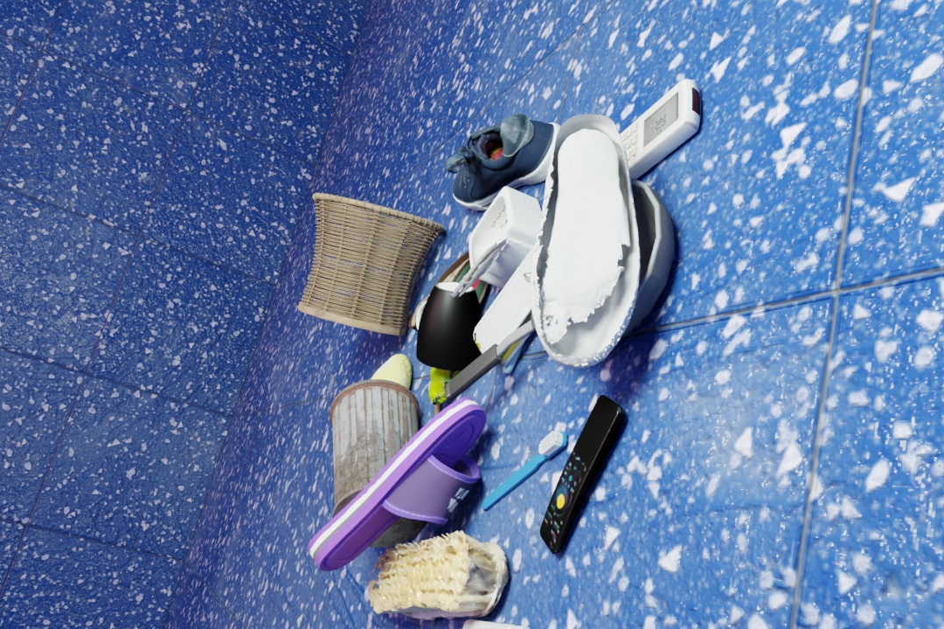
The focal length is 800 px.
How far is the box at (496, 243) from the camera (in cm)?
102.1
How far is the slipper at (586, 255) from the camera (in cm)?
73.8
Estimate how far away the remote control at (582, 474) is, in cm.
74.0
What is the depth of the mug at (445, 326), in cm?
105.8
